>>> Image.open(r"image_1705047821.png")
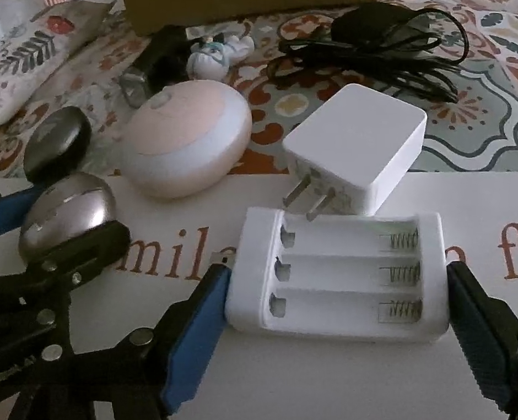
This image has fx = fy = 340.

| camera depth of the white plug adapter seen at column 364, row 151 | 12.4 centimeters |
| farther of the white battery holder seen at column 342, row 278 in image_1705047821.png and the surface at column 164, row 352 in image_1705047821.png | the white battery holder seen at column 342, row 278 in image_1705047821.png |
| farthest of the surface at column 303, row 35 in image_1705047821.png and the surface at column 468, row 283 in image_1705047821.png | the surface at column 303, row 35 in image_1705047821.png |
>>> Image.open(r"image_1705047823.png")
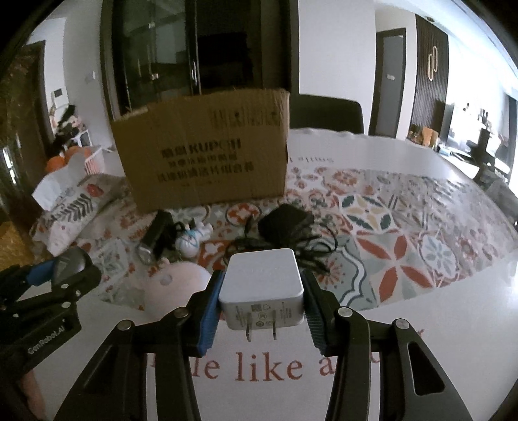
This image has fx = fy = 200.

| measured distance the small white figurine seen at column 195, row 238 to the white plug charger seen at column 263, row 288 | 13.4 centimeters |
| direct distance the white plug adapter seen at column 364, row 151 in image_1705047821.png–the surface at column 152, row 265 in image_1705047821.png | 10.4 centimeters |
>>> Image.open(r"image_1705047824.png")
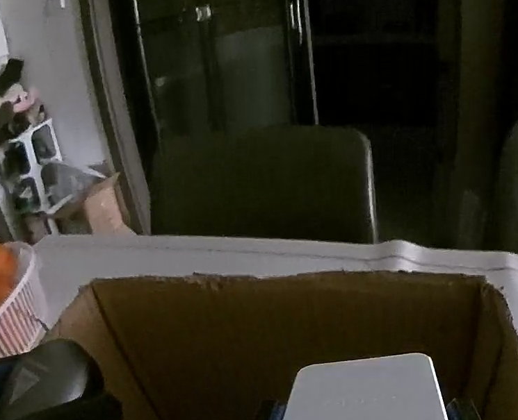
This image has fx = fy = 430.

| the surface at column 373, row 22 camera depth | 128.0 centimeters |
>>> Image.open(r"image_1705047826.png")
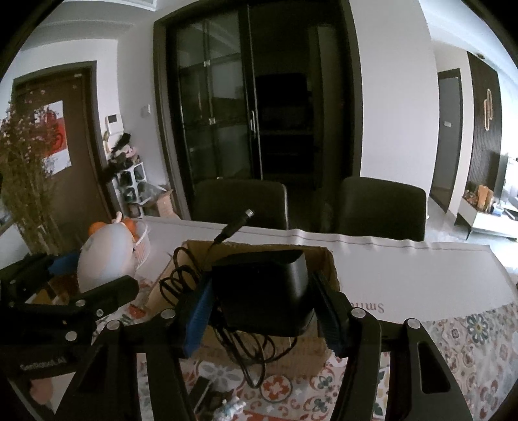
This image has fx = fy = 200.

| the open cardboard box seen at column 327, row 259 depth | 27.2 centimeters |
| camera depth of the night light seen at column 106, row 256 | 10.5 centimeters |
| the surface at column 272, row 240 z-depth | 55.5 centimeters |
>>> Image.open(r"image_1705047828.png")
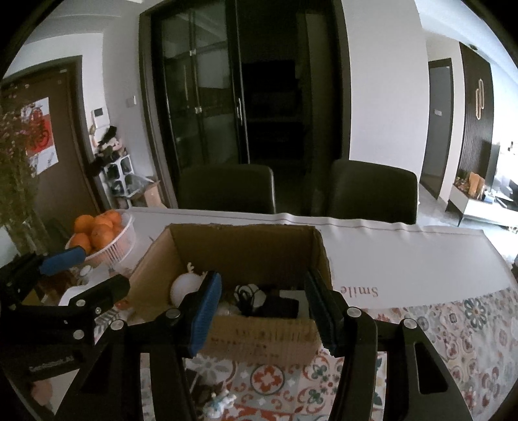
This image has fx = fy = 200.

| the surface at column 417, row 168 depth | 108.0 centimeters |
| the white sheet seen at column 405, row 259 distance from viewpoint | 38.0 centimeters |
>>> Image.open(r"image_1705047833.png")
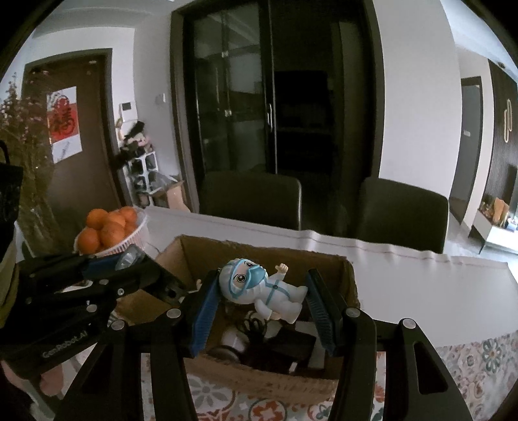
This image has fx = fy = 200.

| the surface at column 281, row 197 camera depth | 58.8 centimeters |
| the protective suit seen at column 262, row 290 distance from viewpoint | 10.2 centimeters |
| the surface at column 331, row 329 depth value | 6.9 centimeters |
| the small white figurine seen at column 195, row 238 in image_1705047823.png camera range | 20.7 centimeters |
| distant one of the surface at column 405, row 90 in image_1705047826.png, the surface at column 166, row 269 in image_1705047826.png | the surface at column 405, row 90 in image_1705047826.png |
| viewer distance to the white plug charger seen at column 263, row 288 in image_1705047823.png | 9.7 centimeters |
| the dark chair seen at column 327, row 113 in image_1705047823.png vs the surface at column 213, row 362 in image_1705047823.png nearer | the surface at column 213, row 362 in image_1705047823.png |
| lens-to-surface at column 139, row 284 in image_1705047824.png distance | 23.6 centimeters |
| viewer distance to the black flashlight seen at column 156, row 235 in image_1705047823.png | 20.5 centimeters |
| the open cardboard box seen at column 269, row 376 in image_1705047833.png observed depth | 11.2 centimeters |
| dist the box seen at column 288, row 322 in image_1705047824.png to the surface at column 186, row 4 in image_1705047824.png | 148.1 centimeters |
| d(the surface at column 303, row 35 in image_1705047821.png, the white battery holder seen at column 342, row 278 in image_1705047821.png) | 19.2 centimeters |
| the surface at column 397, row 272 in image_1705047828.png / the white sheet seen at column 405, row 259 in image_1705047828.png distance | 5.3 centimeters |
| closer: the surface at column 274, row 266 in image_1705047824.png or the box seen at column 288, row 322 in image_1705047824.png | the box seen at column 288, row 322 in image_1705047824.png |
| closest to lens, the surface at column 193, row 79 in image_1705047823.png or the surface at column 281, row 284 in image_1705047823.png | the surface at column 281, row 284 in image_1705047823.png |
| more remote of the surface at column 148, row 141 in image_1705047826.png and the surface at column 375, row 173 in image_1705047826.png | the surface at column 148, row 141 in image_1705047826.png |
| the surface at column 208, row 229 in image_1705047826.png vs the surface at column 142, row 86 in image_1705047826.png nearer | the surface at column 208, row 229 in image_1705047826.png |
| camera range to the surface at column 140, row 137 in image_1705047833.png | 149.9 centimeters |
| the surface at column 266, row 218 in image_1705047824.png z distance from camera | 60.0 centimeters |
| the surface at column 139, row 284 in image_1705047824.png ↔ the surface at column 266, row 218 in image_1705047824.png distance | 37.4 centimeters |
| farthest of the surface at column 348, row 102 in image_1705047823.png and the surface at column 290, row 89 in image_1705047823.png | the surface at column 290, row 89 in image_1705047823.png |
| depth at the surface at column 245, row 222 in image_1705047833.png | 58.2 centimeters |
